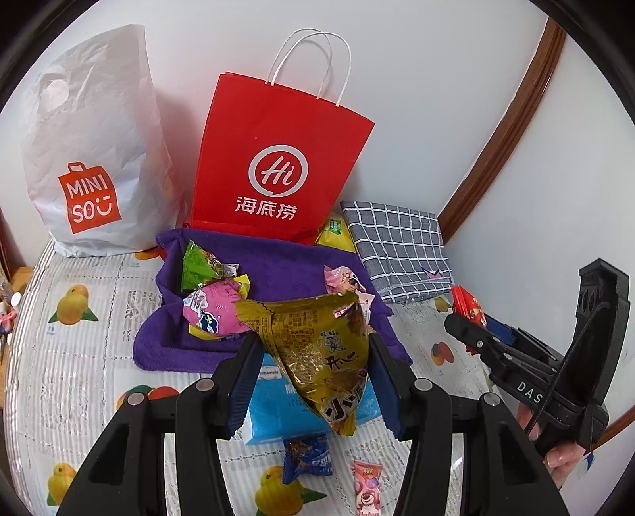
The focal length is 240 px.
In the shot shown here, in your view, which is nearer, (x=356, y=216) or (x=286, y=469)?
(x=286, y=469)

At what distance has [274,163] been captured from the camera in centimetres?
30.4

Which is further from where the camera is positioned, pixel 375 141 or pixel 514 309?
pixel 514 309

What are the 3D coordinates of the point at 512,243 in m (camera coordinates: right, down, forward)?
(0.554, -0.090, 0.505)

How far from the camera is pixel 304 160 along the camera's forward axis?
1.027 feet

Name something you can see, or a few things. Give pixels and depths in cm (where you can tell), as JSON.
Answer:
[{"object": "small blue wrapper", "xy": [308, 457], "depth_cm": 20.5}, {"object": "white MINISO plastic bag", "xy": [91, 159]}, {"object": "purple towel", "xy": [278, 270], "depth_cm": 40.0}, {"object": "red paper bag", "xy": [274, 167], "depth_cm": 30.9}, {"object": "fruit-print sheet", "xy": [72, 357]}, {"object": "gold snack packet", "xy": [322, 357], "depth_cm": 10.3}]

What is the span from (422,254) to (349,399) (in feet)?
1.821

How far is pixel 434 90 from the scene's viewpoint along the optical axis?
35.7 cm

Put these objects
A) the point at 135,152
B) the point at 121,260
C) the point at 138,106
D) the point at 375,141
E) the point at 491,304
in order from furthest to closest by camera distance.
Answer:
1. the point at 491,304
2. the point at 375,141
3. the point at 121,260
4. the point at 135,152
5. the point at 138,106

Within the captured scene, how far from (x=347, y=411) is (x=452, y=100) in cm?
61.9

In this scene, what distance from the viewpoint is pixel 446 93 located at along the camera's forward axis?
36.4 centimetres

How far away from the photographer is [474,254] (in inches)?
24.32

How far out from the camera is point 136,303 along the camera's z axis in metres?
0.255

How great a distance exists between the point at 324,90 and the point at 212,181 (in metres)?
0.246

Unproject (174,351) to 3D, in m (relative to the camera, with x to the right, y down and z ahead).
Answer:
(-0.142, 0.078, 0.212)

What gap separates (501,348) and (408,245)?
0.464 metres

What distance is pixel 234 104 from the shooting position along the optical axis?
0.225m

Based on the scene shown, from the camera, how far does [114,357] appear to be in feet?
0.651
